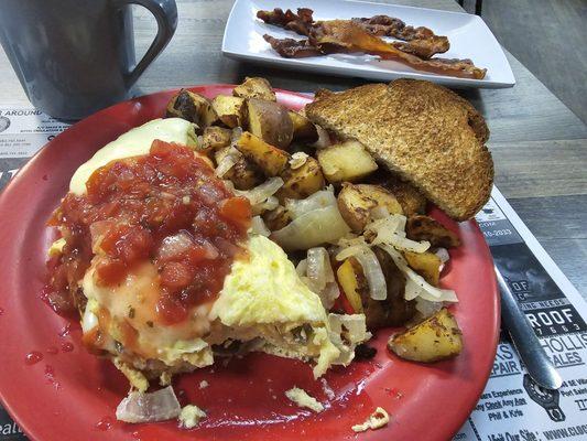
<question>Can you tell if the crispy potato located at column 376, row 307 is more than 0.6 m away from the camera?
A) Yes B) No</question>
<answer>B) No</answer>
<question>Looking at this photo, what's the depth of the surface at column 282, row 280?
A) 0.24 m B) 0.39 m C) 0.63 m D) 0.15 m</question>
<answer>B) 0.39 m</answer>
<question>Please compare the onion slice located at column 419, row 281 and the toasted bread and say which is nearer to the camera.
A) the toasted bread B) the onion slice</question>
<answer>B) the onion slice</answer>
